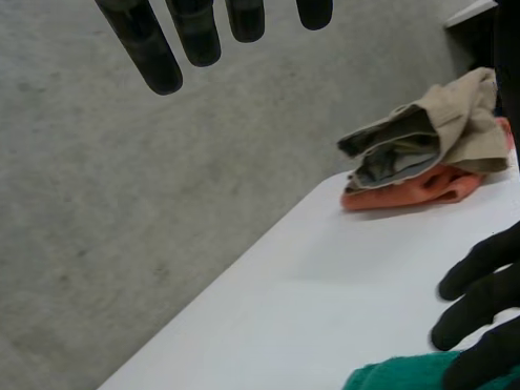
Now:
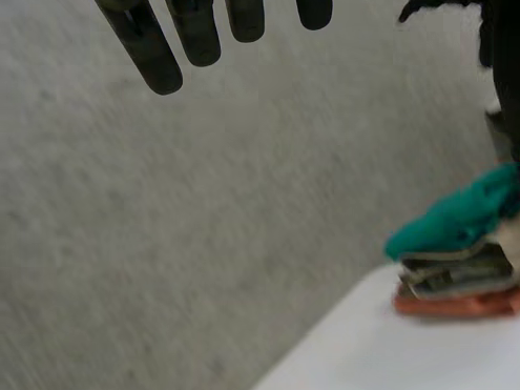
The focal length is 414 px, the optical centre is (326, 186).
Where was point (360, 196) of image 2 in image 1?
[312, 104]
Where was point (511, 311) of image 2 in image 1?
[454, 195]
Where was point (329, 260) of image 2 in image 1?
[279, 168]
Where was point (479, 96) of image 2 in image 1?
[439, 6]
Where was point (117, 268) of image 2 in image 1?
[37, 168]
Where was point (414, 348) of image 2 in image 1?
[359, 239]
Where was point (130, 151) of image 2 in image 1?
[42, 39]
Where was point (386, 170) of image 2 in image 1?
[339, 79]
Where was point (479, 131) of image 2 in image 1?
[438, 46]
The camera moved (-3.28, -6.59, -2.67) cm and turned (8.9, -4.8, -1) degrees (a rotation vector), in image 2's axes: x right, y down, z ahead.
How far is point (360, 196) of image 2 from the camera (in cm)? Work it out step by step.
Same point in image 1: (312, 104)
Lens distortion: small
Corrected for the turn = (312, 104) rotated by (-8.9, 4.8, 1) degrees = (348, 169)
Shift in y = 169 - 196 = -27 px
Pixels from centre = 169 - 186 = -17 px
Depth = (focal length · move down - pixels from centre · move ahead) / shift = (414 · (-6.59) - (-17) · (-2.67)) / (-27) = (-2728.26 - 45.39) / (-27) = -2773.65 / (-27) = 102.7 cm
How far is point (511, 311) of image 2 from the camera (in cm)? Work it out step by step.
Same point in image 1: (454, 195)
Lens distortion: small
Corrected for the turn = (454, 195) rotated by (-8.9, 4.8, 1) degrees = (495, 264)
Shift in y = 264 - 311 = -47 px
Pixels from centre = 264 - 186 = 78 px
Depth = (focal length · move down - pixels from centre · move ahead) / shift = (414 · (-6.59) - 78 · (-2.67)) / (-47) = (-2728.26 - (-208.26)) / (-47) = -2520 / (-47) = 53.6 cm
